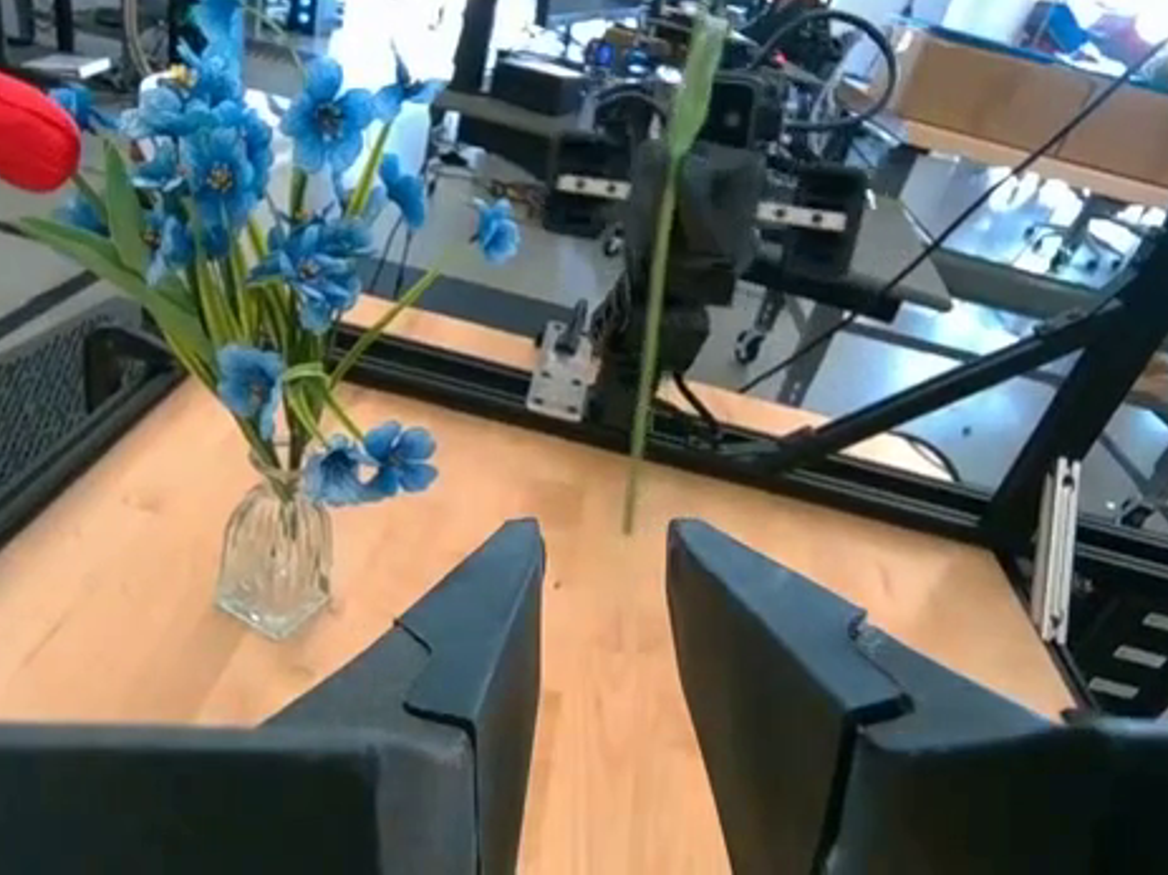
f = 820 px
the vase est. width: 0.060 m
